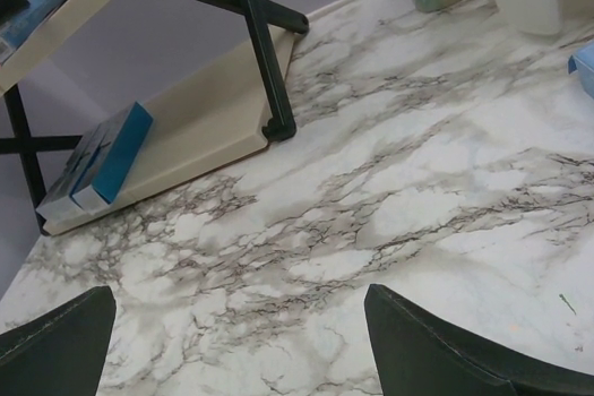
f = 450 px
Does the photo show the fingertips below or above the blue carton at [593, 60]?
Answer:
In the photo, the fingertips are below the blue carton at [593, 60].
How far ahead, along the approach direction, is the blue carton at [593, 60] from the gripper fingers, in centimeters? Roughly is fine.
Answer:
Roughly 17 cm ahead of the tips.
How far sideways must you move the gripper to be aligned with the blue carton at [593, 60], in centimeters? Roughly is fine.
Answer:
From here, 21 cm right.
